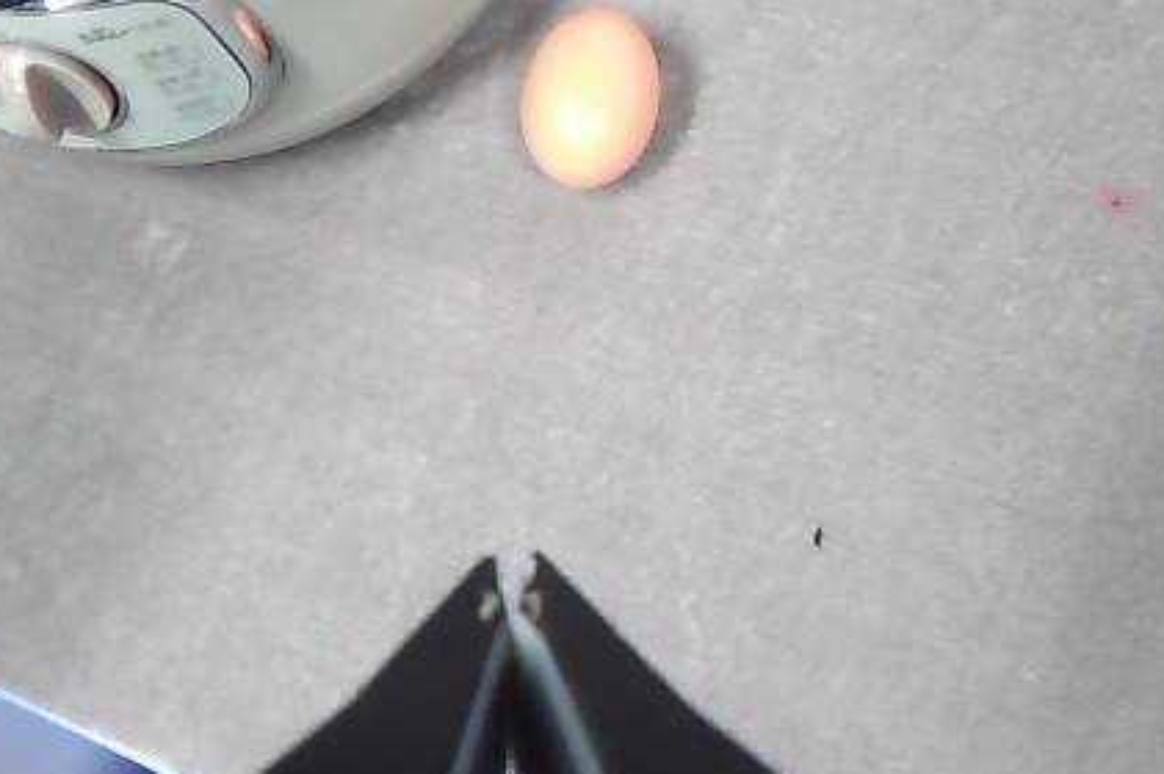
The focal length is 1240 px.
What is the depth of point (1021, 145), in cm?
38.2
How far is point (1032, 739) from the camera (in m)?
0.327
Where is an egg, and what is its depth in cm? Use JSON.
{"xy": [593, 89], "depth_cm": 37.8}
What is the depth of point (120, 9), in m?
0.331
